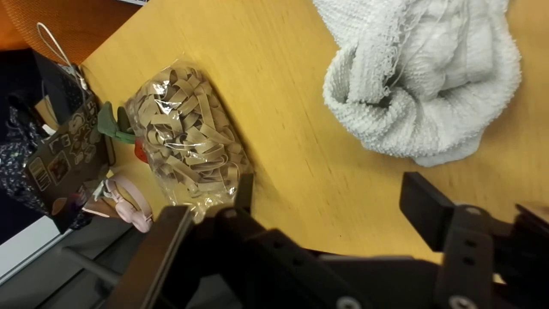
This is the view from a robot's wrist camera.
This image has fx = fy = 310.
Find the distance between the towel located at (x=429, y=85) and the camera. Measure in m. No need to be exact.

Approximately 0.22 m.

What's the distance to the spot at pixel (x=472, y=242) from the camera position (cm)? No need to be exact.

It's 9 cm away.

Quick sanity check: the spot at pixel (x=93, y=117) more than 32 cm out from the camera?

Yes

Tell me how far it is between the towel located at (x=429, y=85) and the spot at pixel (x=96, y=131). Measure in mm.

I get 733 mm.

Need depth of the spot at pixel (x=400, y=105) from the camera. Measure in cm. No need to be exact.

That's 23 cm.

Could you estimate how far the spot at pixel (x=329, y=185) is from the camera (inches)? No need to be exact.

That's 17 in.

